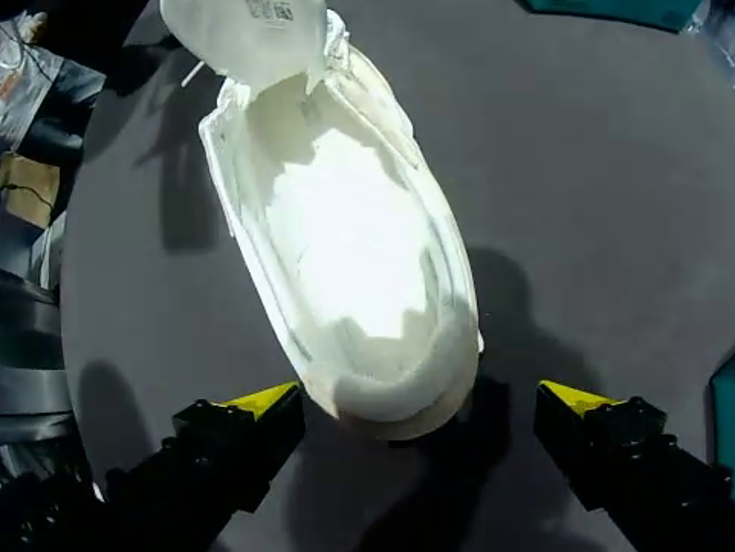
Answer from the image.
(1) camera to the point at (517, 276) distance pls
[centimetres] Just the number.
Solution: 18.6
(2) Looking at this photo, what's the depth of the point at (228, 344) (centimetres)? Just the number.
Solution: 20.7
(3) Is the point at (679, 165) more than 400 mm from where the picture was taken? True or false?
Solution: False
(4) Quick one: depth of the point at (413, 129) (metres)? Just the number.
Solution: 0.218
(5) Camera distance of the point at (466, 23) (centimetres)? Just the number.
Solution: 23.9
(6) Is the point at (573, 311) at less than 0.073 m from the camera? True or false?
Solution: False
